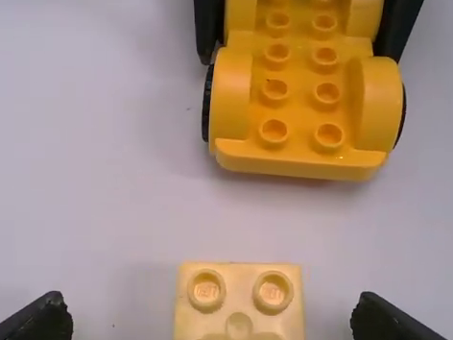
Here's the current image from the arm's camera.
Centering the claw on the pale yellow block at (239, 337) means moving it 7 mm to the right and 1 mm down.
